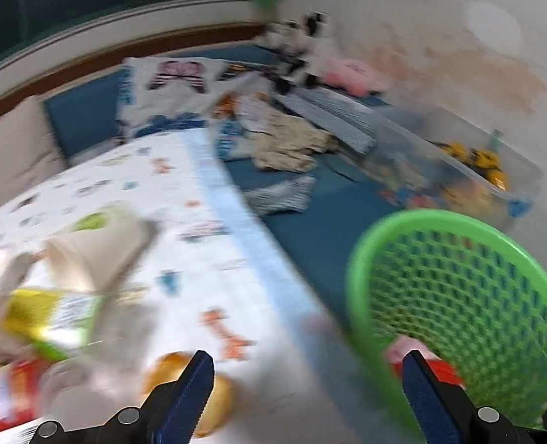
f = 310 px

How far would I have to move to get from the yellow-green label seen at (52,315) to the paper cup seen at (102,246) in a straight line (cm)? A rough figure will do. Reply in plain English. Best guess: 7 cm.
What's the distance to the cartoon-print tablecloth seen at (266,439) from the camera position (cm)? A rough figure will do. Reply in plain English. 15 cm, roughly.
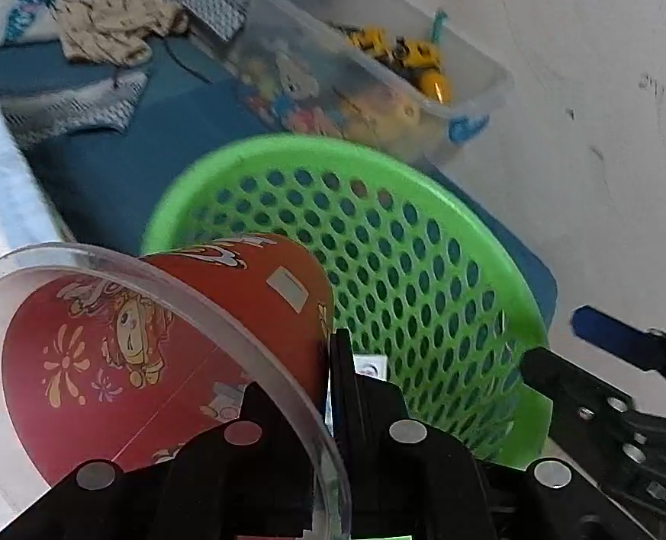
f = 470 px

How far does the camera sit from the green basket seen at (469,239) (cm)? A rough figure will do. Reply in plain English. 36 cm.
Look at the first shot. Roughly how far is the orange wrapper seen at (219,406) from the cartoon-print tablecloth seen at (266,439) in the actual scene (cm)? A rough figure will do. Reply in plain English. Somewhere around 4 cm.
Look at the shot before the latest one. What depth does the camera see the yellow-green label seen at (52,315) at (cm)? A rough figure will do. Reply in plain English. Maybe 16 cm.
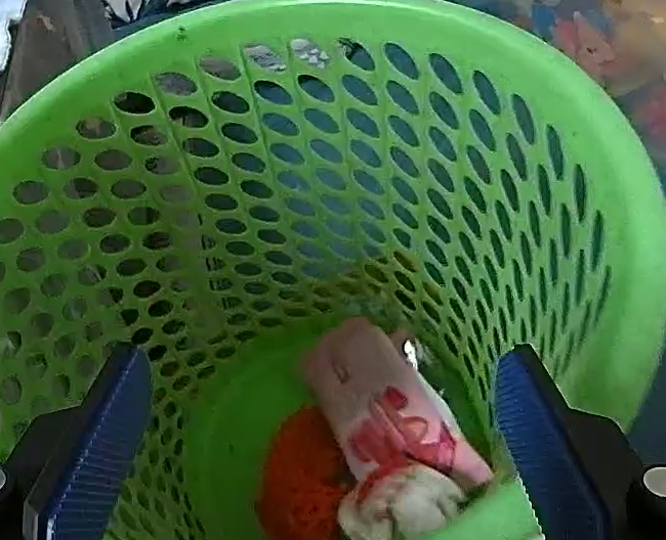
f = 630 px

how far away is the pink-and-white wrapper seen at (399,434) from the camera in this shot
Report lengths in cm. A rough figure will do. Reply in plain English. Somewhere near 36 cm.
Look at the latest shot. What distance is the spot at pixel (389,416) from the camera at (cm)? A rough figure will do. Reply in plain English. Roughly 36 cm.
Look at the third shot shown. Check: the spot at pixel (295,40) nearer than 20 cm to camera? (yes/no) No
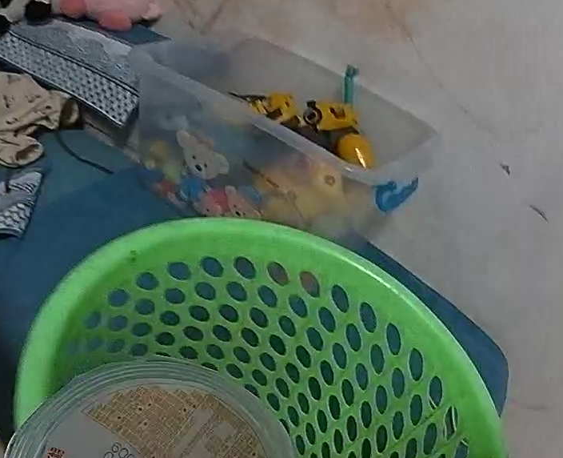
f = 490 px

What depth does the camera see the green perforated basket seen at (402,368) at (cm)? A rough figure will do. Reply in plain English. Close to 32 cm.
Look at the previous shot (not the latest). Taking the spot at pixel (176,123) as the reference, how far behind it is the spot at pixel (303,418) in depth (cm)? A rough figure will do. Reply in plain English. The spot at pixel (303,418) sits 9 cm further back.
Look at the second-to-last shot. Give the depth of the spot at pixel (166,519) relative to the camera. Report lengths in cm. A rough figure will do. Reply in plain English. 30 cm.
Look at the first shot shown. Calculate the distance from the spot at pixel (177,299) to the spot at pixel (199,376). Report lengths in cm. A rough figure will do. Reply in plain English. Somewhere around 16 cm.
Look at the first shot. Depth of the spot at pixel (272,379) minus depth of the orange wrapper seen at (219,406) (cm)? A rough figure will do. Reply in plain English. The spot at pixel (272,379) is 3 cm farther back.
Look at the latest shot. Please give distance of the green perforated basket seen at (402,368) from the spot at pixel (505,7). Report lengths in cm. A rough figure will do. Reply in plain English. 63 cm
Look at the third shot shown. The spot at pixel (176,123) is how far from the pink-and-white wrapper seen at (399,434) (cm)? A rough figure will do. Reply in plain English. My estimate is 21 cm.
